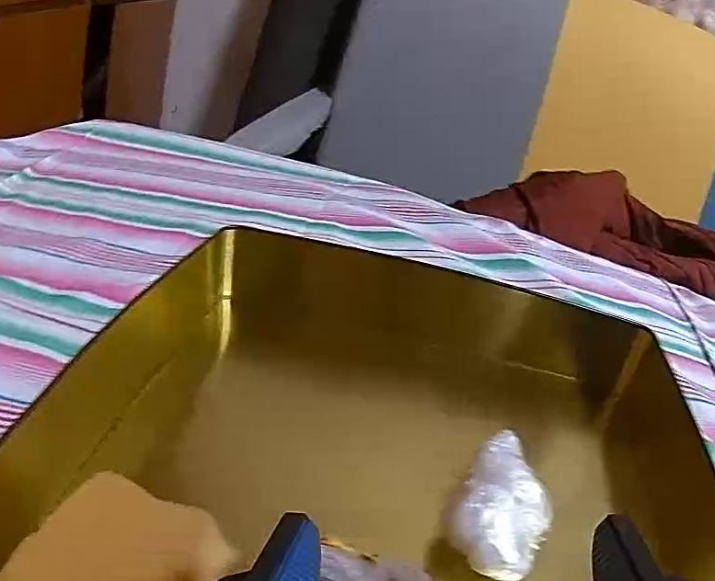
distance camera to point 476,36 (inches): 38
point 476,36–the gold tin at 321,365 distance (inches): 34
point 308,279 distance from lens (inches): 13
